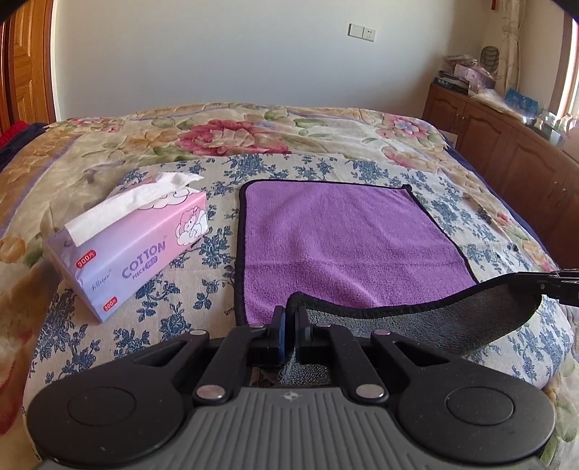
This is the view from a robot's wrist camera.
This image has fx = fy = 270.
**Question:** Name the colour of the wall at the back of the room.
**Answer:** Pale grey

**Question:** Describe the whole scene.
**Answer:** A purple cloth with dark edging lies flat on floral-patterned fabric, with a dark grey cloth held up by the gripper in front of it. A pink tissue pack with tissue sticking out sits to the left. Behind are a plain wall and a wooden cabinet with assorted items on top.

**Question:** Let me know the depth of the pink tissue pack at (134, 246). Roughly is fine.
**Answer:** About 198 mm.

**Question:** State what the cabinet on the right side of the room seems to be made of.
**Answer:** It seems to be made of dark reddish-brown wood.

